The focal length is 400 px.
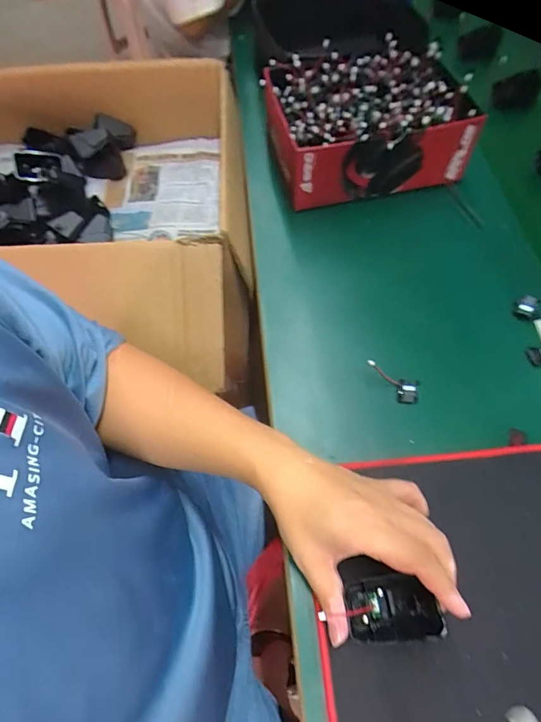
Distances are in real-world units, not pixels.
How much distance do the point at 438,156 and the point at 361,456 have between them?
14.99 inches

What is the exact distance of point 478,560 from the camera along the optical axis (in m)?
0.37

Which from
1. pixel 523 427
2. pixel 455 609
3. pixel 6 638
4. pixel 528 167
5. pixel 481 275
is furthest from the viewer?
pixel 528 167

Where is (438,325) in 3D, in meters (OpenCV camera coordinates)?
(0.189, -0.040, 0.451)

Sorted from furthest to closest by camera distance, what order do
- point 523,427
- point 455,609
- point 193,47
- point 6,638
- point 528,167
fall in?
1. point 193,47
2. point 528,167
3. point 523,427
4. point 455,609
5. point 6,638

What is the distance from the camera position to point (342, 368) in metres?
0.45

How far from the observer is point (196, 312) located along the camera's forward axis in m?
0.47

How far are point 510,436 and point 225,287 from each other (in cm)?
36.7

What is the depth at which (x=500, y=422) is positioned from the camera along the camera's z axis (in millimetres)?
405

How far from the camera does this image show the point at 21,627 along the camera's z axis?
0.613ft

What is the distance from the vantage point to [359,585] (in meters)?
0.33

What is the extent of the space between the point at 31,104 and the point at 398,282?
0.62 meters

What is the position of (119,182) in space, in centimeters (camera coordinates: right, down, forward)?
(-25.0, -29.7, 66.7)

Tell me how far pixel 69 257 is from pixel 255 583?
675 millimetres

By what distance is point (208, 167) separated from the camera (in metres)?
0.67

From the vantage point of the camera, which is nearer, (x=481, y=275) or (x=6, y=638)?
(x=6, y=638)

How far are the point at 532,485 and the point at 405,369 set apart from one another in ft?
0.51

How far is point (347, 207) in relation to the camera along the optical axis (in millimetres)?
537

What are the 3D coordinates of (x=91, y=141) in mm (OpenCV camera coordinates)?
(-280, -345, 631)

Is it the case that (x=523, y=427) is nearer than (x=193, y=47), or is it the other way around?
(x=523, y=427)

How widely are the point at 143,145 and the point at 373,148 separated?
0.44 meters

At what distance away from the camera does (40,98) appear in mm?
616
